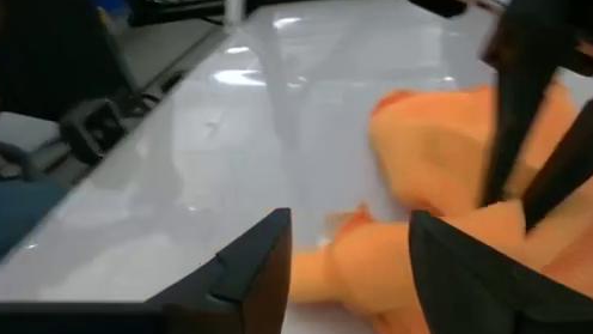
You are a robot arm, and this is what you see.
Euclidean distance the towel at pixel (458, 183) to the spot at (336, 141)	12.6 centimeters.
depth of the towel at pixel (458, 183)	21.4 centimeters.
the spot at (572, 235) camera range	16.2 centimeters.
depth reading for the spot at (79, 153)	36.3 centimeters.
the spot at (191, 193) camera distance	30.6 centimeters.
